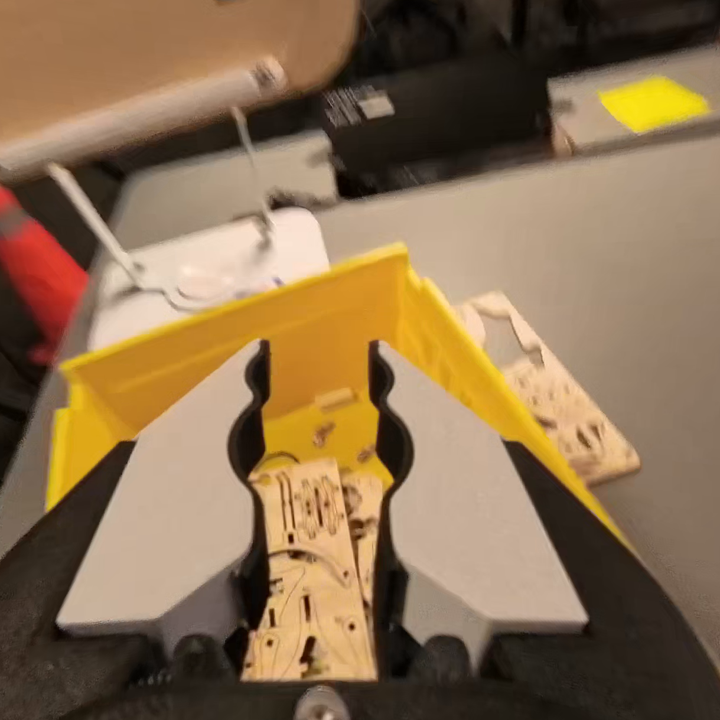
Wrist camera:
Operator: What's the camera's distance to the point at x=42, y=51?
Robot: 30.3 centimetres
Operator: Is the point at x=325, y=122 less than 30 centimetres away from where the picture was taken? (yes/no)
Robot: no
Operator: please estimate depth for the point at x=593, y=225
Robot: 43.9 centimetres
Operator: Pick the farther one: the point at x=574, y=165 or the point at x=260, y=358.
Robot: the point at x=574, y=165
Operator: Which has the lower depth value, the point at x=278, y=647 or the point at x=337, y=524?
Robot: the point at x=278, y=647
Operator: Let me check the distance from the point at x=42, y=51 to the point at x=260, y=358.
Robot: 31.7 centimetres
Operator: Please give distance of the point at x=593, y=225 from the point at x=325, y=122.
Robot: 32.3 centimetres
